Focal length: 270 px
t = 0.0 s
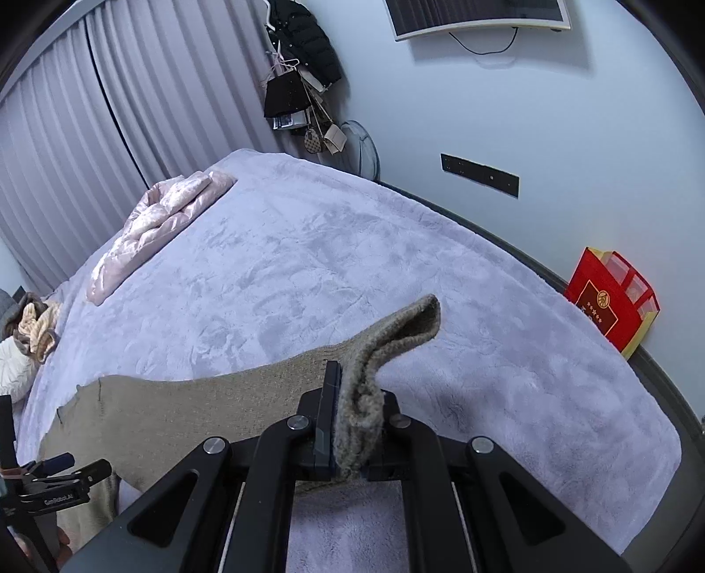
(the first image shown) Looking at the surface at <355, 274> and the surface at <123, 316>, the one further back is the surface at <123, 316>.
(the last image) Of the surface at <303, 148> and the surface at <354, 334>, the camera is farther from the surface at <303, 148>.
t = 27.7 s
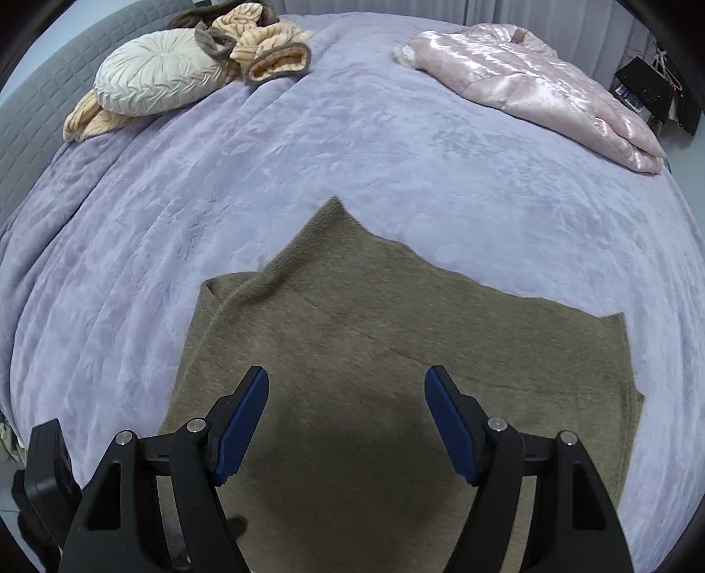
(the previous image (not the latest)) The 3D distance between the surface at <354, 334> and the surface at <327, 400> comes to 13.4 centimetres.
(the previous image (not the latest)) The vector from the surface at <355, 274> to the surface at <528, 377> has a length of 19.2 centimetres.
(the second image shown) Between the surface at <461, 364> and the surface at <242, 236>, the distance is 21.4 centimetres.
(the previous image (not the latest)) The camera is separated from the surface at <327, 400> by 8.5 centimetres.
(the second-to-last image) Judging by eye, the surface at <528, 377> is 15.4 centimetres from the camera.
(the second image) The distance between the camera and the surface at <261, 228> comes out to 23.5 centimetres.
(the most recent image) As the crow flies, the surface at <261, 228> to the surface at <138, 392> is 19.6 centimetres.
